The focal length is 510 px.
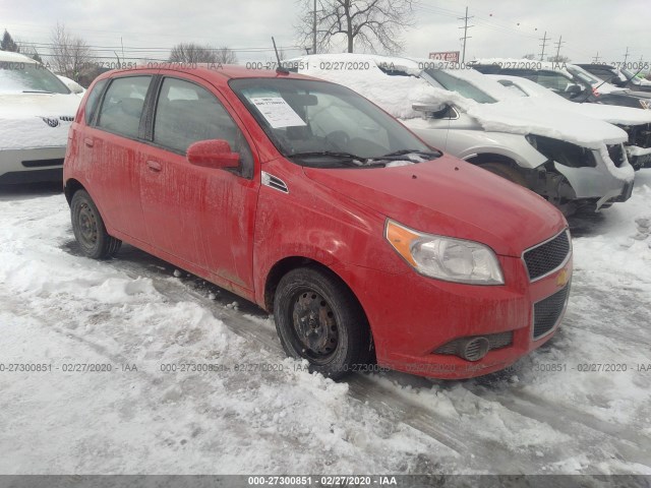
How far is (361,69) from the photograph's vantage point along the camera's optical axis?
7.02m

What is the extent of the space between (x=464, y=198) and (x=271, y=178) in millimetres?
1072

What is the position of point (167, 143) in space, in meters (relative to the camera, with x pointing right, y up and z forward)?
(-1.11, 0.70, 3.55)

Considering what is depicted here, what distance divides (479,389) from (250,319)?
5.14 ft

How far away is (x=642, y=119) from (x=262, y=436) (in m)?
6.93

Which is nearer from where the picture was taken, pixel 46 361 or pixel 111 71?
pixel 46 361

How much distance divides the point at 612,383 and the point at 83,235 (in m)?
4.32

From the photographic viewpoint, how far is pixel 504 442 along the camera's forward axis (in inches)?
93.7

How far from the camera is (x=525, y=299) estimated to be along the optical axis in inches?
96.3

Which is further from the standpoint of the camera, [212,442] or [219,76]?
[219,76]

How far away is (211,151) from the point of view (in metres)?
2.92

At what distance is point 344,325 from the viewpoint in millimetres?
2615

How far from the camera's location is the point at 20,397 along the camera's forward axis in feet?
8.61

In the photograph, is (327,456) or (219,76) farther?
(219,76)

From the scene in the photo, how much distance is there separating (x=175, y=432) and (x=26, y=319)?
167 cm

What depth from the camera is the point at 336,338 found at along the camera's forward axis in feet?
9.02

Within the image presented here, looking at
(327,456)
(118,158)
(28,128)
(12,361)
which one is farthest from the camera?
(28,128)

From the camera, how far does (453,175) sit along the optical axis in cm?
311

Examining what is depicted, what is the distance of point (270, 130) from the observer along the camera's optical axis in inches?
120

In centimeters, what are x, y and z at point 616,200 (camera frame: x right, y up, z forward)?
(303, 45, 527)

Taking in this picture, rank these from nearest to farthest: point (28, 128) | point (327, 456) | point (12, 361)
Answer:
point (327, 456) < point (12, 361) < point (28, 128)

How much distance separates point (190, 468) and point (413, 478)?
0.95 metres

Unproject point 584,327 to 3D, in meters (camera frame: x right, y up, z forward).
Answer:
(1.78, -0.58, 3.49)
